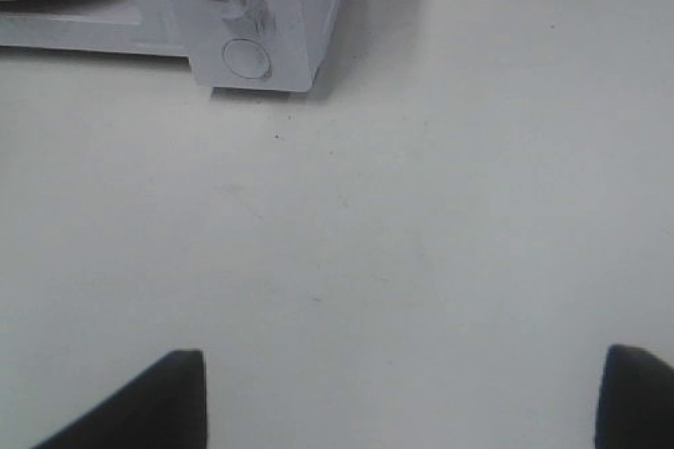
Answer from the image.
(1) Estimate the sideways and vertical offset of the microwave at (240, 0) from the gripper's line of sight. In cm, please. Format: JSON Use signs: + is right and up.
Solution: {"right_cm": -10.0, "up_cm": 5.0}
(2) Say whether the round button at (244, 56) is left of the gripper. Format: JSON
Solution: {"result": true}
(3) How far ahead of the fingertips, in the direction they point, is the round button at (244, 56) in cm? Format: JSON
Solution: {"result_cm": 41.7}
